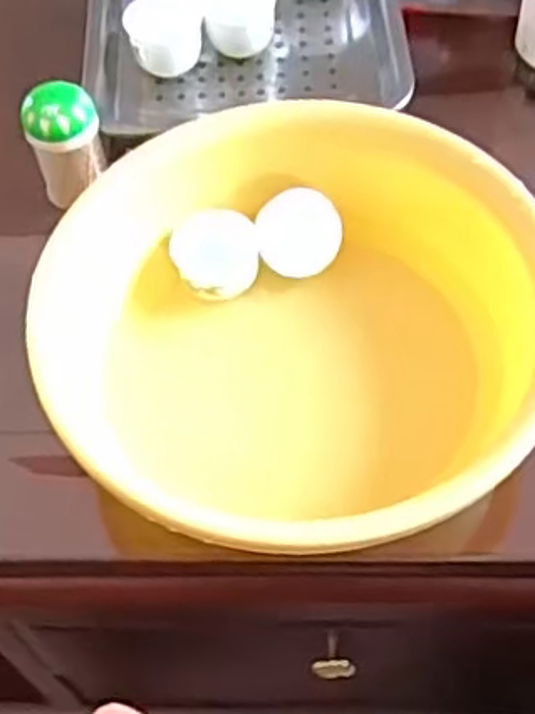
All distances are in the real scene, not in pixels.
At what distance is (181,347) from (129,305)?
42mm

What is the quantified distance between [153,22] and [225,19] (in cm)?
5.2

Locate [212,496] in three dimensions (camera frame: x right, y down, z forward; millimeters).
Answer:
(-35, 89, 604)

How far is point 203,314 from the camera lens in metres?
0.61

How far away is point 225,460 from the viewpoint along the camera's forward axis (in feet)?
1.99

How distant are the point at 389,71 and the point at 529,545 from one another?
0.35 meters

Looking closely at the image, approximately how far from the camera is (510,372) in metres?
0.57

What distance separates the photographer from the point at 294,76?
70.2 centimetres

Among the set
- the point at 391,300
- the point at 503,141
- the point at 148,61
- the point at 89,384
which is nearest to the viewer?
the point at 89,384

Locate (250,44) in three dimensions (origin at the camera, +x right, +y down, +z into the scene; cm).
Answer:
(-1.2, -22.6, 69.6)

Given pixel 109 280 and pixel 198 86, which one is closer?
pixel 109 280

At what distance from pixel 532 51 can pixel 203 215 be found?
0.28 meters

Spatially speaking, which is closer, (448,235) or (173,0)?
(448,235)

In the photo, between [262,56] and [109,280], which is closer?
[109,280]

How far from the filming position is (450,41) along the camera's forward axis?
77.5 cm

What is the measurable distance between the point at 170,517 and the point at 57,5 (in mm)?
612

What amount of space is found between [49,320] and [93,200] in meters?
0.08

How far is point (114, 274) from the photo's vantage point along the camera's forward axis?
1.904 feet

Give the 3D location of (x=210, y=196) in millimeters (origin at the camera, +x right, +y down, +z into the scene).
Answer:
(-36, -101, 605)

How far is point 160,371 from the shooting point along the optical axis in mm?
606

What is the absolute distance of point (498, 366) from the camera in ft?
1.88

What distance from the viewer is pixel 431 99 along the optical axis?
0.80 meters

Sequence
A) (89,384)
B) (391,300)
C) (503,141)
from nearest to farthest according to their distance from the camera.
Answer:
(89,384) < (391,300) < (503,141)
